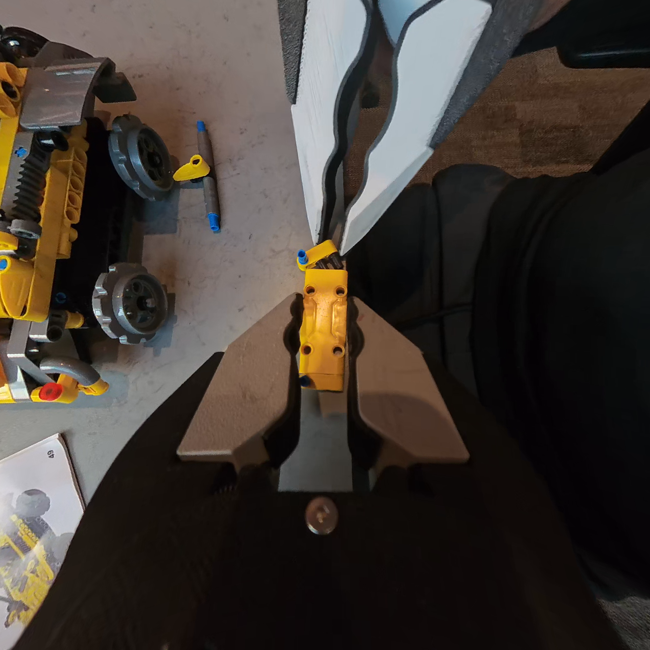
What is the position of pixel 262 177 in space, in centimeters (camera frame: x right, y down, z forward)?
(-3.9, -9.1, 16.8)

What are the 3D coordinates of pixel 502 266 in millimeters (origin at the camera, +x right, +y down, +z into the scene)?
(143, -47, 220)

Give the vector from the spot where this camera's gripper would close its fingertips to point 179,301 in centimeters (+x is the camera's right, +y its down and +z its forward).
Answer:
(-8.4, 0.1, 0.5)

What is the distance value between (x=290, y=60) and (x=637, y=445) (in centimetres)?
24.9

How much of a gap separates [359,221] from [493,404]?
0.172 meters

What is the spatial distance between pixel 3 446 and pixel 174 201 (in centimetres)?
16.4

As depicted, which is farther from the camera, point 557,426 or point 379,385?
point 557,426

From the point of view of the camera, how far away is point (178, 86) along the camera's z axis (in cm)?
18.1

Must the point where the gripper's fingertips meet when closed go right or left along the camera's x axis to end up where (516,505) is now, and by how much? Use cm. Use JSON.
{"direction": "right", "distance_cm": 3.9}

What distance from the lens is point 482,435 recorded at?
6.8cm

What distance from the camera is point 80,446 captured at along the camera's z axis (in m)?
0.145

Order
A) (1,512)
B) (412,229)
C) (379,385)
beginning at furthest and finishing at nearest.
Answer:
(412,229)
(1,512)
(379,385)

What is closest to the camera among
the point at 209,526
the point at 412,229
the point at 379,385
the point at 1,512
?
the point at 209,526

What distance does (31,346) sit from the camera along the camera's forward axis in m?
0.119

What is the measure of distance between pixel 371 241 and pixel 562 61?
0.733ft

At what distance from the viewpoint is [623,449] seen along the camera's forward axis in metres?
0.147

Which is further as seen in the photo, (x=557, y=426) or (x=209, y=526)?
(x=557, y=426)

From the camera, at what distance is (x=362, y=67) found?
11.2 cm

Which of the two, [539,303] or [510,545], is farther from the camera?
[539,303]

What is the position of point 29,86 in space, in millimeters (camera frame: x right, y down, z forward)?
(-126, -102, 116)

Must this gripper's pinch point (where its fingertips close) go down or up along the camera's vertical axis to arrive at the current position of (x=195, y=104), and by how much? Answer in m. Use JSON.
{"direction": "up", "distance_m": 0.129}

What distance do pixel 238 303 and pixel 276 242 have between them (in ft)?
0.137

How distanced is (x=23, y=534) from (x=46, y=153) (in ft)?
0.602

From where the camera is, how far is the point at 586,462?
0.163m

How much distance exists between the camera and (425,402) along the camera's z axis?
77 mm

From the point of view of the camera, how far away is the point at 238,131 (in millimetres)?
174

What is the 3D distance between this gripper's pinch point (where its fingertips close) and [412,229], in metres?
0.168
